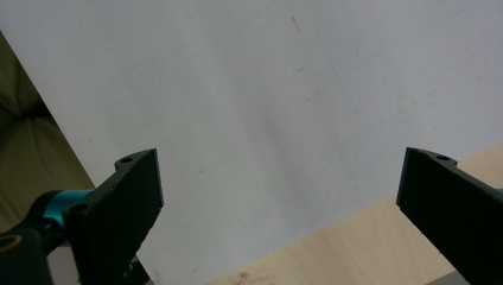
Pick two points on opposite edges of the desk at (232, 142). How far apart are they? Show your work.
True size: about 39.1 cm
Edge pixels: (69, 142), (495, 142)
Size in pixels = 495 - 69 = 426 px
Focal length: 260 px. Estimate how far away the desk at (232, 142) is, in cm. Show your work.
Depth = focal length * true size / size in pixels = 260 * 39.1 / 426 = 23.9 cm
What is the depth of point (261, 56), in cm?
22.9
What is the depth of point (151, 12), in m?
0.227
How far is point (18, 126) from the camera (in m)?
0.385
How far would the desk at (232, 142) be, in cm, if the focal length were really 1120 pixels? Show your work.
Depth = focal length * true size / size in pixels = 1120 * 39.1 / 426 = 102.8 cm
